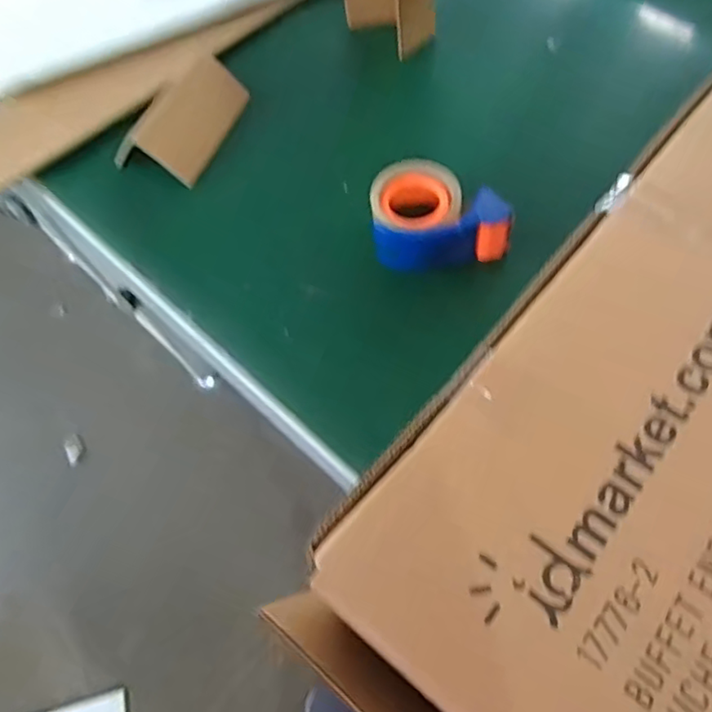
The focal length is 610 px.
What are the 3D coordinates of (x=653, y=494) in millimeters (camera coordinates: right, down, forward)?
(179, 83, 351)

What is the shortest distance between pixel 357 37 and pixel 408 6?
11.2cm

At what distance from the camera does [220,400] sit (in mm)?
1278

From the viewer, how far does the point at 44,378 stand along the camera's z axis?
5.354ft

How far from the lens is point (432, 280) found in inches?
25.18

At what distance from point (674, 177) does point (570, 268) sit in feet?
0.36

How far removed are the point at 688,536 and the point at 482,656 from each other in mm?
137

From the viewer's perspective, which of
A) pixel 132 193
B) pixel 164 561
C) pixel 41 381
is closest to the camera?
pixel 132 193

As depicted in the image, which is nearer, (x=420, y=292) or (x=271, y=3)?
(x=420, y=292)

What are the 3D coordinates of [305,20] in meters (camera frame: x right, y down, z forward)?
(-0.063, -0.443, 0.812)

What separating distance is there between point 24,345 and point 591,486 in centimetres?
157.0

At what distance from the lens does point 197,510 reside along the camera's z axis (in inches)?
49.27

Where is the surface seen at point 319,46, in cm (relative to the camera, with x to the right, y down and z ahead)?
(-4.5, -40.4, 80.5)

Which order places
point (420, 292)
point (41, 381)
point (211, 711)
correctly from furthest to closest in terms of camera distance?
point (41, 381) → point (211, 711) → point (420, 292)

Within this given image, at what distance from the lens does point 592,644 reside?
1.063ft

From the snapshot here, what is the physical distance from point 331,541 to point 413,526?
0.168 feet

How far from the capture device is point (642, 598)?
329 mm

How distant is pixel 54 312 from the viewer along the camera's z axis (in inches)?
61.20

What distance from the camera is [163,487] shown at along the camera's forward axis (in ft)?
4.13

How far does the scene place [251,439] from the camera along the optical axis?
4.150 ft

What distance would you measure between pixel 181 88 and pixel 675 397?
60.2 cm

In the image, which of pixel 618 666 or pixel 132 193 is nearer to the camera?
pixel 618 666

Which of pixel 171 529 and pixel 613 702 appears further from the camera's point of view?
pixel 171 529
